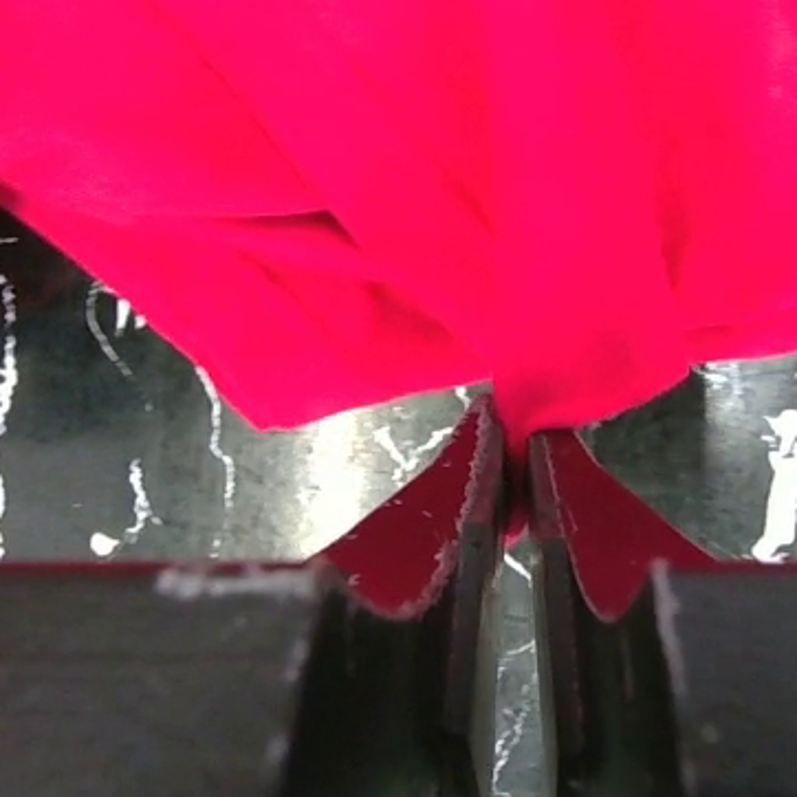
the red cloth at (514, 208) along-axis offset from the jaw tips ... 3.1 cm
